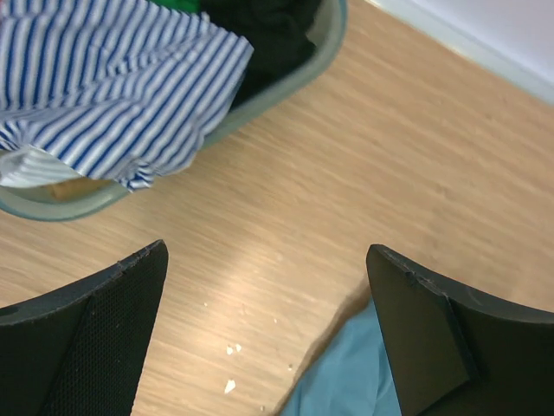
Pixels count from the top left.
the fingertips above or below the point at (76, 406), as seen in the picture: Above
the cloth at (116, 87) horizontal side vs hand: Left
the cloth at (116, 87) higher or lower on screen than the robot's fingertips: Higher
